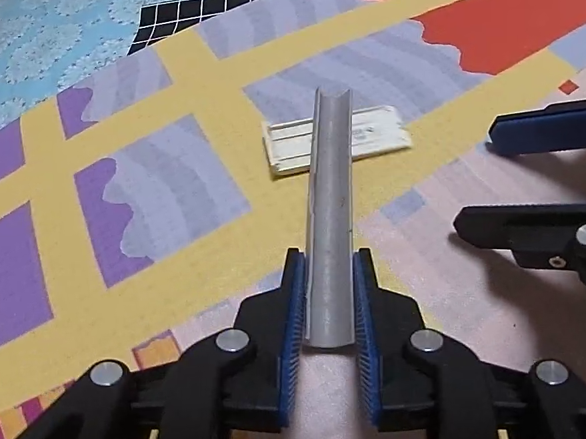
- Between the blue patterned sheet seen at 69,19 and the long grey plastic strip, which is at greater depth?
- The blue patterned sheet.
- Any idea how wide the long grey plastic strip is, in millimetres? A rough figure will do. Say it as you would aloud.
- Fourteen millimetres.
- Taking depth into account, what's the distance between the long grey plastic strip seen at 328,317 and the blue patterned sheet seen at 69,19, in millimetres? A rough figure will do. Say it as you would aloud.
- One thousand thirty-one millimetres.
